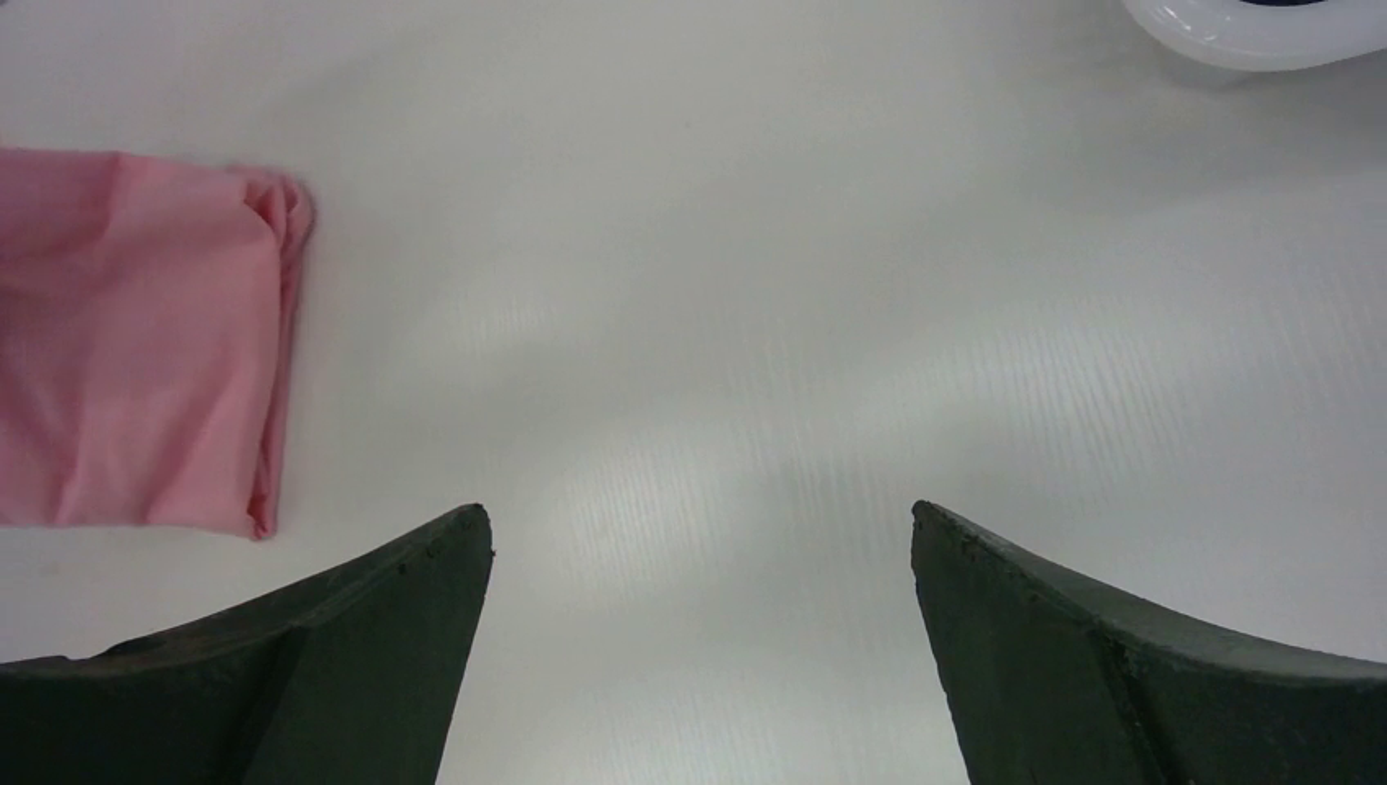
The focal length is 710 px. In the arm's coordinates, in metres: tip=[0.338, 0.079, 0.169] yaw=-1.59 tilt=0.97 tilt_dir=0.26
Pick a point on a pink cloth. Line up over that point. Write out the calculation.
Pink cloth: pixel (151, 246)
Where the gripper would land: (843, 503)
Offset right in the image ~ -0.401 m
Offset up in the image ~ 0.147 m
Image right, in the arm's axes = (cos(yaw), sin(yaw)) = (cos(-1.59), sin(-1.59)) = (-0.019, -1.000)
Image up, in the arm's axes = (-sin(yaw), cos(yaw)) = (1.000, -0.019)
Move = offset right * image right + offset up * image up = -0.401 * (-0.019, -1.000) + 0.147 * (1.000, -0.019) = (0.155, 0.398) m
Goal = tip + move = (0.338, 0.079) + (0.155, 0.398) = (0.493, 0.477) m
Distance to move = sqrt(0.155**2 + 0.398**2) = 0.427 m
Lined up to begin with (within 0.02 m)? 0.427 >= 0.02, so no
